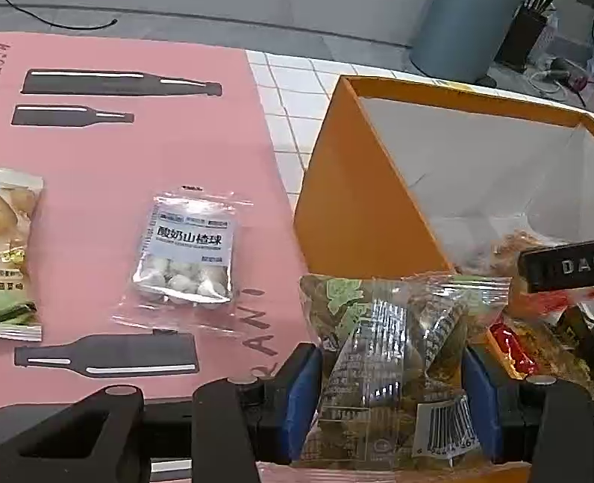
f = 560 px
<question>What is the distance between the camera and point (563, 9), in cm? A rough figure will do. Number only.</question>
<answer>192</answer>
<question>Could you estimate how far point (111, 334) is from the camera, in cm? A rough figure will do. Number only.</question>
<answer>28</answer>
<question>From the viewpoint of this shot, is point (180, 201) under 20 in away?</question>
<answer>Yes</answer>
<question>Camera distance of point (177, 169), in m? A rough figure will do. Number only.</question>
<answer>0.38</answer>
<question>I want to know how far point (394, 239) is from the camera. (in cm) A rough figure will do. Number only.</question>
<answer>24</answer>
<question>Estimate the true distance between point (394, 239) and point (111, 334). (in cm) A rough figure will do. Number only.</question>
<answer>15</answer>
